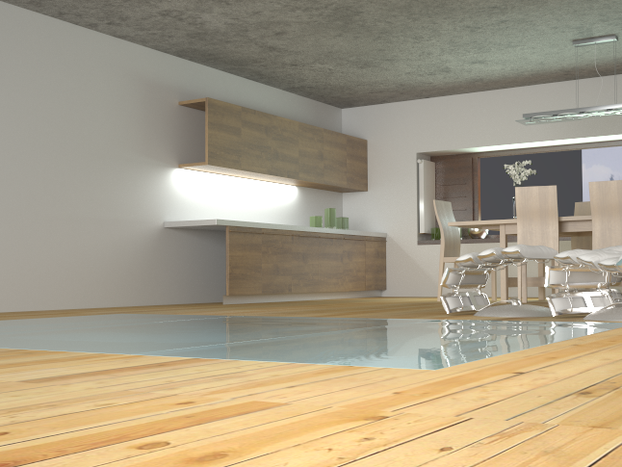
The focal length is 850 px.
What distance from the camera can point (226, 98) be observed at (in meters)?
9.22

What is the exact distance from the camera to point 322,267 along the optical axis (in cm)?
948

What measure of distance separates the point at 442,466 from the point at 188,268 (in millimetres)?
7659

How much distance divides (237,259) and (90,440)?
6931mm

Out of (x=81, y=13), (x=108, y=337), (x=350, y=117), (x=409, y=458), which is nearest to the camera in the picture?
(x=409, y=458)

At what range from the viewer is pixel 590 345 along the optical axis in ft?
9.64

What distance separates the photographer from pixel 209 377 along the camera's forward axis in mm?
2144

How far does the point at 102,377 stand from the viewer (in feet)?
7.16

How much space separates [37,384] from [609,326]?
2.79 meters

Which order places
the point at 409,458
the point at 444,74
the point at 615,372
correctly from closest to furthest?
the point at 409,458, the point at 615,372, the point at 444,74

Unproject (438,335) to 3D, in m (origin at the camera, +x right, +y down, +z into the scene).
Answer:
(0.53, 0.43, 3.53)

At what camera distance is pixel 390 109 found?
1077 cm

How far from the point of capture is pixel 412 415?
1.51 m

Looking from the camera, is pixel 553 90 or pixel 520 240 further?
pixel 553 90

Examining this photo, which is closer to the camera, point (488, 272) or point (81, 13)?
point (488, 272)

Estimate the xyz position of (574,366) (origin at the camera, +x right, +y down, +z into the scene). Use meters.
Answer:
(0.71, 0.36, 2.26)

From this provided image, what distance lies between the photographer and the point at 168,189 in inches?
332

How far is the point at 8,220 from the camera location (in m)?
6.92

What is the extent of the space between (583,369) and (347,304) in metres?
5.55

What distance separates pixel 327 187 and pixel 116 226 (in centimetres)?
326

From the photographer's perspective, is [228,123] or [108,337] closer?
[108,337]

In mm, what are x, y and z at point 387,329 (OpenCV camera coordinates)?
(358, 450, 3967)

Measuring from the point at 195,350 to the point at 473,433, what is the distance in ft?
5.88
